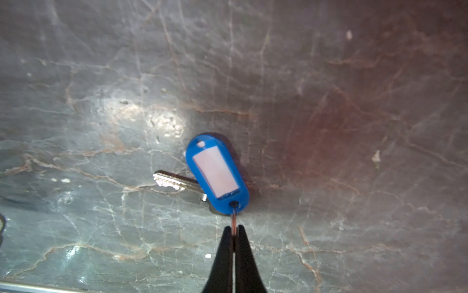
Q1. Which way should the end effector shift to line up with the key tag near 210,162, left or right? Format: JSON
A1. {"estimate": "left"}

